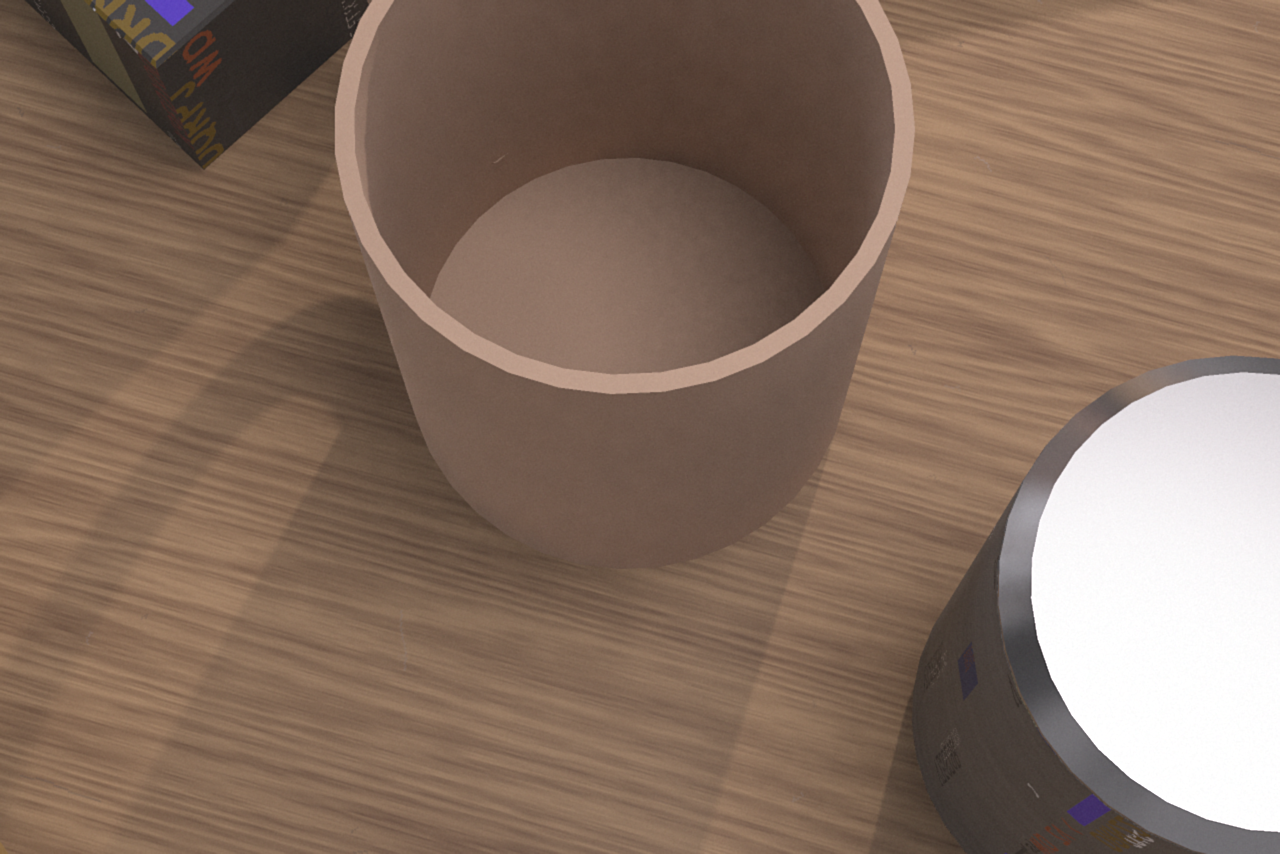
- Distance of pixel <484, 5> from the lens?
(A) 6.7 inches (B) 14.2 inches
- (B) 14.2 inches
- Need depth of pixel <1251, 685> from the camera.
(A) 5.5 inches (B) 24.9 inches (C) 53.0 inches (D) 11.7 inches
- (D) 11.7 inches
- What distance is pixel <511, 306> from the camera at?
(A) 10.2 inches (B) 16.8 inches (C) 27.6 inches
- (B) 16.8 inches
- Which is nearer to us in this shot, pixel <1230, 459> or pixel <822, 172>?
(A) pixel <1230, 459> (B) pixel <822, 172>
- (A) pixel <1230, 459>
